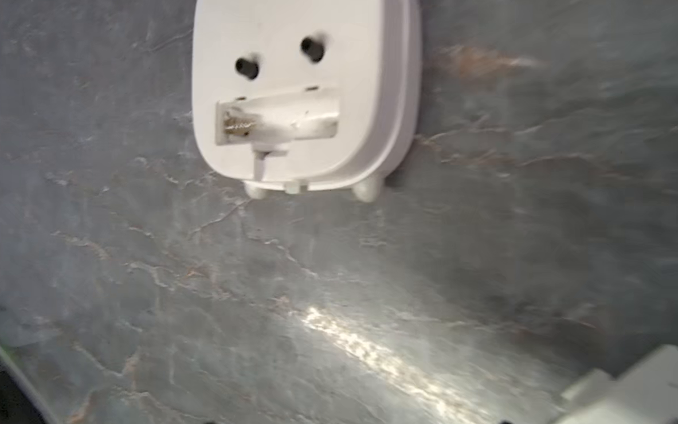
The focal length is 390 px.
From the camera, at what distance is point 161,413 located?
238 millimetres

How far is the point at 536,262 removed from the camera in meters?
0.14

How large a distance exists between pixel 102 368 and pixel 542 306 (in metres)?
0.28

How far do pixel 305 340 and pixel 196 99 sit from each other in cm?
11.2

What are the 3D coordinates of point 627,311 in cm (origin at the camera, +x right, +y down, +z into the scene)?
(9.5, 3.0, 12.1)

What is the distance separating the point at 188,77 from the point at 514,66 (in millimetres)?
175

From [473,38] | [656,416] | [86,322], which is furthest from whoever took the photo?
[86,322]

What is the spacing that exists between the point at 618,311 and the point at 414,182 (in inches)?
3.23

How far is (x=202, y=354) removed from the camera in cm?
22.0

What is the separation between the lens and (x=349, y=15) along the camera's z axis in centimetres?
13.0

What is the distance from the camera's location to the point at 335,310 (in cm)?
17.6

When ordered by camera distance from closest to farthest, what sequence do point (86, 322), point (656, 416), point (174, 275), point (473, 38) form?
point (656, 416)
point (473, 38)
point (174, 275)
point (86, 322)

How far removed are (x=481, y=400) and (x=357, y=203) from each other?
89mm

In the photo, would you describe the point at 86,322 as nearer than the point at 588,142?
No

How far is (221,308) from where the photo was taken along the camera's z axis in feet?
0.70

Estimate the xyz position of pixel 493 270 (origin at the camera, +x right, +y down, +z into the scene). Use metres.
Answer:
(0.058, 0.020, 0.142)

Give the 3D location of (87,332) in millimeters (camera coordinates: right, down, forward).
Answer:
(-179, 81, 280)

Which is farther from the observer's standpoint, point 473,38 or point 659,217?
point 473,38

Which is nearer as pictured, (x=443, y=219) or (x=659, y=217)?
(x=659, y=217)

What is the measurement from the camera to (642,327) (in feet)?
0.39

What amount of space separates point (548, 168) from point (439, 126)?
42mm

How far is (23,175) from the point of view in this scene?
1.077 ft

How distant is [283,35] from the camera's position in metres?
0.14
